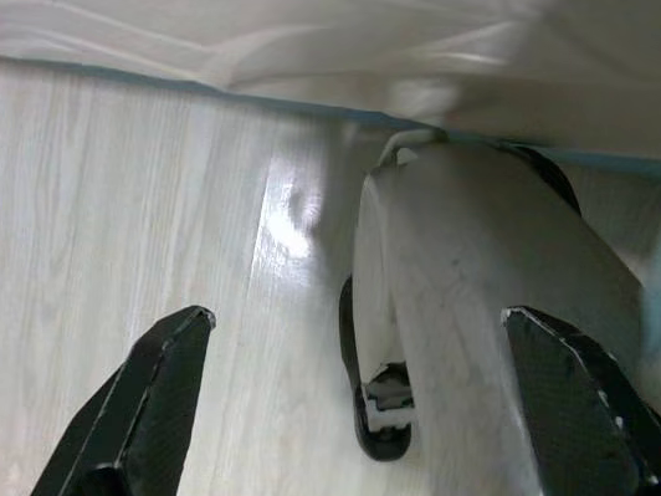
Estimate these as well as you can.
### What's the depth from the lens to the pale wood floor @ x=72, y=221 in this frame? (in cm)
53.2 centimetres or so.

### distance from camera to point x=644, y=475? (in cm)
Approximately 6.8 centimetres.

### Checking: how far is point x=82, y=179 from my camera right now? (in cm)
That's 52.9 centimetres.

